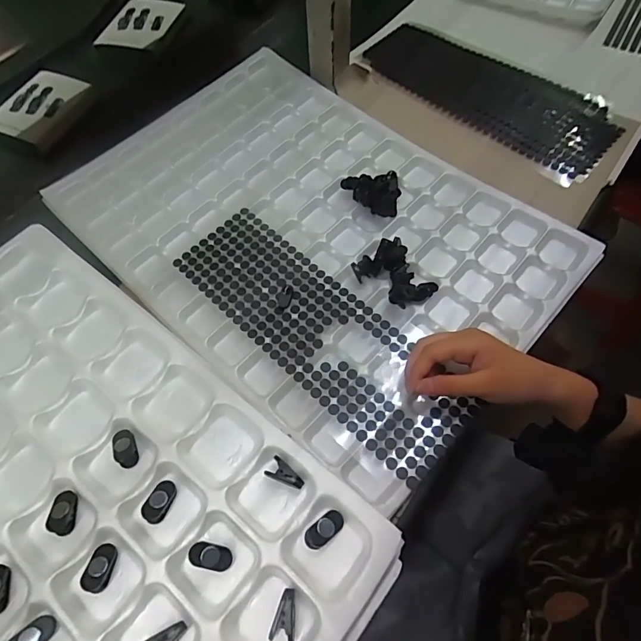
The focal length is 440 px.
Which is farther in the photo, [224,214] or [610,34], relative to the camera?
[610,34]

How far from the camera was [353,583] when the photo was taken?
22.6 centimetres

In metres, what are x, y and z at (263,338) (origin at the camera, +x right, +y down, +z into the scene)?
(-0.055, 0.017, 0.419)

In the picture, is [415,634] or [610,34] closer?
[415,634]

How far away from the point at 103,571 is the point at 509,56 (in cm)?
73.7

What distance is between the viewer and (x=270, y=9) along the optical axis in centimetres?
75.6

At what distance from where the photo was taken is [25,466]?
27.1 centimetres

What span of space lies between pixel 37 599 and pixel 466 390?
0.30 meters

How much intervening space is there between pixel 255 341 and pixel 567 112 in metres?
0.49

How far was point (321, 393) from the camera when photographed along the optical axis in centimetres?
39.0

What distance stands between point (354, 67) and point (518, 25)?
25.2cm

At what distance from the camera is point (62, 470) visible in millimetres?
257

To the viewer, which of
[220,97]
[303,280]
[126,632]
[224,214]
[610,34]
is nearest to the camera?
[126,632]

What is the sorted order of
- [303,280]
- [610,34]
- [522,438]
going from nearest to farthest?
[522,438], [303,280], [610,34]

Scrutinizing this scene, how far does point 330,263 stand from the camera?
1.520 feet

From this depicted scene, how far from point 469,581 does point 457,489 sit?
10.6 cm

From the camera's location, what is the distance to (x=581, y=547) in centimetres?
28.0

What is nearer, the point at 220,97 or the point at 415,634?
the point at 415,634

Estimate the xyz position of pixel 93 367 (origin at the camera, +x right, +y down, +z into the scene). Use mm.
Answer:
(-151, 31, 291)

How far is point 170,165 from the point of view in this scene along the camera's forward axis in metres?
0.54

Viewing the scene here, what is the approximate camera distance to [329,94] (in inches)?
22.35

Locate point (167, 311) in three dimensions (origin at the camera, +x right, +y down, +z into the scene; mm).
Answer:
(-155, -9, 441)

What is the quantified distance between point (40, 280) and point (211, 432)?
0.19 m
